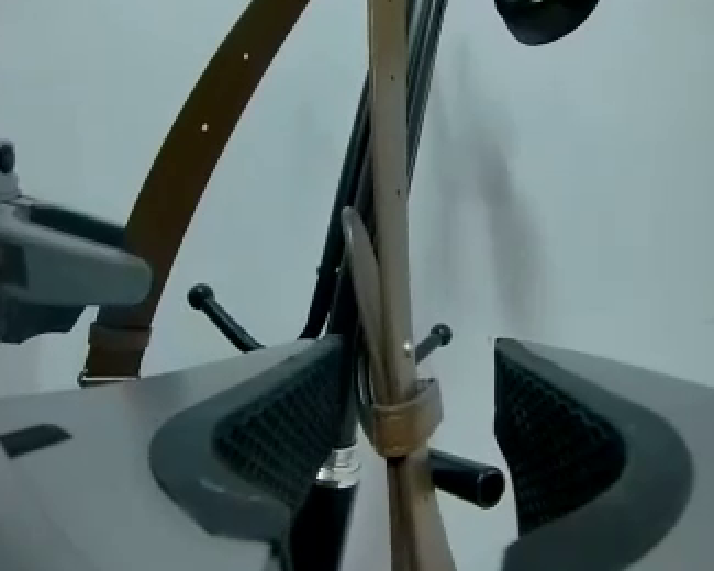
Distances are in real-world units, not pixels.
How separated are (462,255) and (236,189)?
1.197 feet

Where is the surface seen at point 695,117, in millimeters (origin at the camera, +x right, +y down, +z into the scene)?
(707, -294, 417)

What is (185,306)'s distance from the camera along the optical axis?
1.731 ft

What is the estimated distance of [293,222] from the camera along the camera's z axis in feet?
1.638

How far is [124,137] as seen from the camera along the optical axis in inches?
20.27

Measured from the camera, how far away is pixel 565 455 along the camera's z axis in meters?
0.078

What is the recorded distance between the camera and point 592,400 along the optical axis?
0.067 m

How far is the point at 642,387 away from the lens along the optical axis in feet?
0.212

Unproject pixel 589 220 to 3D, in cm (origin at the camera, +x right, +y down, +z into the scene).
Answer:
(38.1, -8.6, 46.2)

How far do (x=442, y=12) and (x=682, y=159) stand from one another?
0.627 meters

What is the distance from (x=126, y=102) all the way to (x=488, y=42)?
0.691 meters

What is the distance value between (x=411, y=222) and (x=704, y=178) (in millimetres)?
617

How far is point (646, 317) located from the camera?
471 mm

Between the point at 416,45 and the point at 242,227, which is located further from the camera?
the point at 242,227

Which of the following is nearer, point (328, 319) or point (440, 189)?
point (328, 319)

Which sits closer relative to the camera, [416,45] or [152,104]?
[416,45]

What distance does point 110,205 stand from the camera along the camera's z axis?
528 mm

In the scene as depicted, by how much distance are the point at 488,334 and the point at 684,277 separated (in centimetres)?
40.5

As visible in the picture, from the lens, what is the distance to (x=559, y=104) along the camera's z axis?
44.3cm

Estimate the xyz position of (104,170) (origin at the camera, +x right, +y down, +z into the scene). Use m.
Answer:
(-0.472, -0.175, 0.524)

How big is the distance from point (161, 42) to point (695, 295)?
1.146 meters
